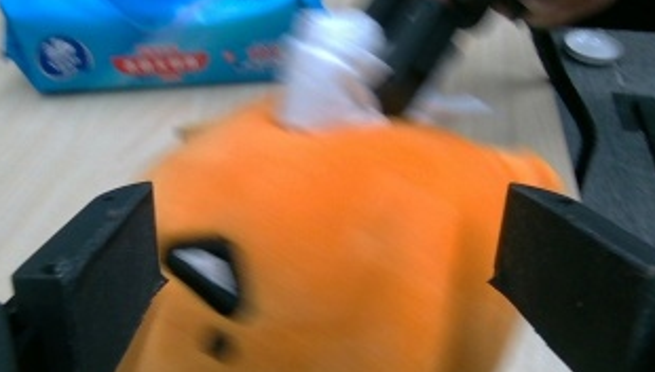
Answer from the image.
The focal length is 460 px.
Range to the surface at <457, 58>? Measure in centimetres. 34.1 centimetres.
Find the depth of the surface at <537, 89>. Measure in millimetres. 317 millimetres.
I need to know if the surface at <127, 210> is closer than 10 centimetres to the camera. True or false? True.
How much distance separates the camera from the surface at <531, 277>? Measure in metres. 0.083 metres.
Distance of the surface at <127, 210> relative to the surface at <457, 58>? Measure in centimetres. 30.7 centimetres.
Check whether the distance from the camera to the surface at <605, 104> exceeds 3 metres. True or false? False.
